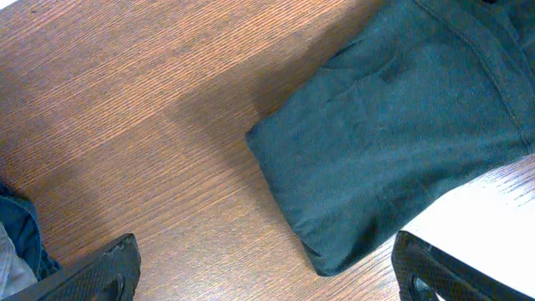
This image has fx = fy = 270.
fingers to the dark cloth at pixel <17, 209> how far
Answer in cm.
Approximately 26.6 cm
